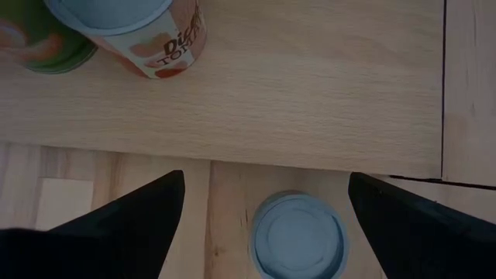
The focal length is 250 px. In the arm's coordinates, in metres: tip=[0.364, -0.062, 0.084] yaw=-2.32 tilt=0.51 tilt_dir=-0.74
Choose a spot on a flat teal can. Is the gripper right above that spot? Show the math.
Flat teal can: at (298, 236)
Spot straight below the gripper: (263, 184)
Gap right in the picture: about 0.023 m
Gap up in the picture: about -0.036 m
Picture right, in the arm's axes = (cos(yaw), sin(yaw)) = (cos(-2.32), sin(-2.32)) = (-0.681, -0.732)
Picture up, in the arm's axes = (-sin(yaw), cos(yaw)) = (0.732, -0.681)
Move = gap right * picture right + gap up * picture up = 0.023 * (-0.681, -0.732) + (-0.036) * (0.732, -0.681) = (-0.042, 0.008) m
New position = tip + move = (0.364, -0.062) + (-0.042, 0.008) = (0.322, -0.054) m
Length of the move = sqrt((-0.042)^2 + 0.008^2) = 0.043 m
Lined up (within 0.02 m)? 0.043 >= 0.02, so no
